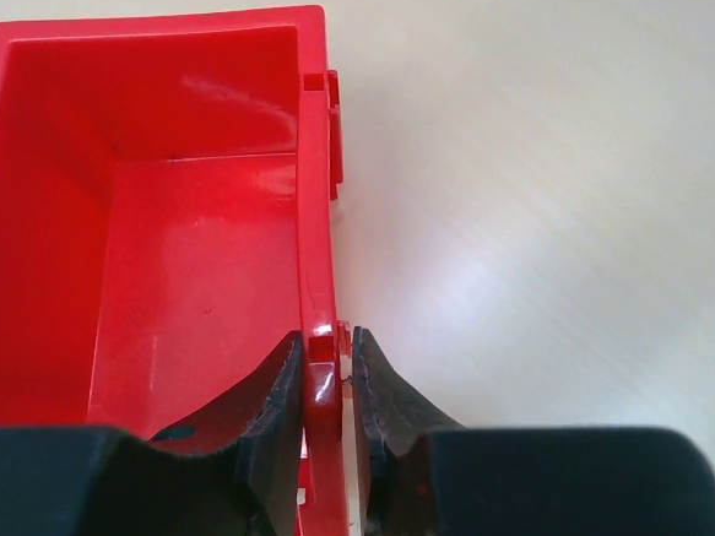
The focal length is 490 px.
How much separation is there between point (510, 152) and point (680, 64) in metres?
0.092

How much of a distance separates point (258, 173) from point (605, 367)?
17.3cm

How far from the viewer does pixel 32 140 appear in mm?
162

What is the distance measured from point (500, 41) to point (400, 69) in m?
0.052

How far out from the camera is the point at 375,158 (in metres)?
0.236

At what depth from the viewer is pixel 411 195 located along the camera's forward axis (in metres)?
0.228

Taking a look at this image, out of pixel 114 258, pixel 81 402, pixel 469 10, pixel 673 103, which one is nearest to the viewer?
pixel 81 402

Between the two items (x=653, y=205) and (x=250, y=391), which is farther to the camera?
(x=653, y=205)

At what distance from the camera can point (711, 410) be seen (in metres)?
0.191

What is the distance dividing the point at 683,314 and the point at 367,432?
18.5cm

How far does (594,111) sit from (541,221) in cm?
6.2

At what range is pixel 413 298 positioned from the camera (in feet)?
0.706

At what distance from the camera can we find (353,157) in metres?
0.237

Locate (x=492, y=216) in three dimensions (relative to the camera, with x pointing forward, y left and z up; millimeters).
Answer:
(221, -61, 23)

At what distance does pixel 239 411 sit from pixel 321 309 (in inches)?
1.84

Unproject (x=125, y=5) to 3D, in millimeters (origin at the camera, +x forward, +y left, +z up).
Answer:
(280, 135, 153)

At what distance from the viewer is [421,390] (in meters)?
0.204

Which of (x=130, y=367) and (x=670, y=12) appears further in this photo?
(x=670, y=12)

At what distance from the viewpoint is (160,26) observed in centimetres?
16.4

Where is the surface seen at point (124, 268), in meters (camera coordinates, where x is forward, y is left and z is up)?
(0.203, 0.099, 0.000)

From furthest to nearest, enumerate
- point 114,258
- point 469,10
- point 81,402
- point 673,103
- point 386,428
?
1. point 469,10
2. point 673,103
3. point 114,258
4. point 81,402
5. point 386,428

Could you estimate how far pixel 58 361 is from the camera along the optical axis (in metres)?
0.166

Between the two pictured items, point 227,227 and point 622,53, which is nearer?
point 227,227
